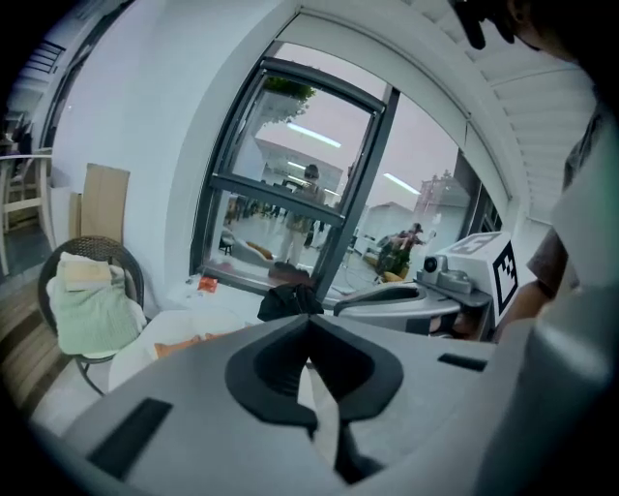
> Could you estimate how far pixel 299,278 is from the camera, in inches?
47.7 in
> Give me the depth of pixel 231,306. In inches, please.
31.2 in
> distance from camera to pixel 182,179, in inches?
20.4 in
> Find the distance between pixel 382,337 and the camera. In inches, please.
2.4 in
> Distance of pixel 363,327 from the lens, in inches?
3.0 in
> How far from the camera would you say pixel 186,294 is, in inches?
27.5 in
> For this image, is pixel 306,153 less than 60 in away from the camera?
yep
